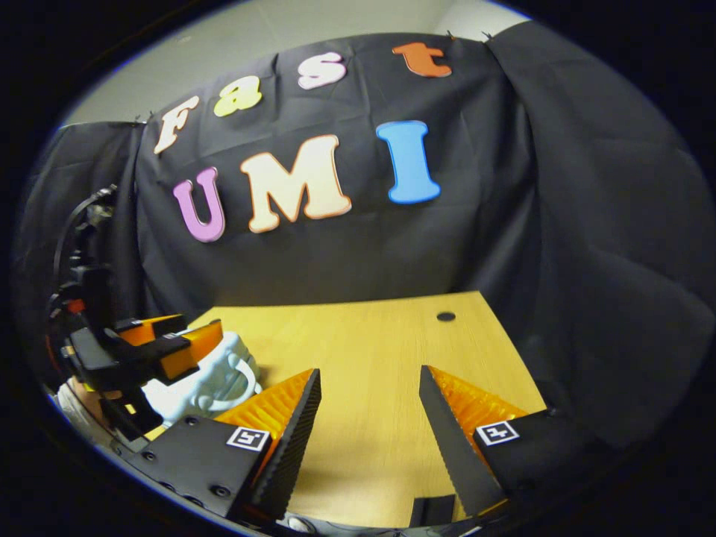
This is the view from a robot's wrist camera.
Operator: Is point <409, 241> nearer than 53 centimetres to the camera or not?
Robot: Nope.
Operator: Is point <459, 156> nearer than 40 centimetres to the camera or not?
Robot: Nope.
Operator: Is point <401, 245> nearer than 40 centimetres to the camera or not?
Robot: Nope.
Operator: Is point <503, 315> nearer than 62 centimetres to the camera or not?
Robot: Nope.
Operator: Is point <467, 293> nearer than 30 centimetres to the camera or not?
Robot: Nope.
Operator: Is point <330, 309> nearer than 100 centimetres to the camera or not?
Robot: Yep.
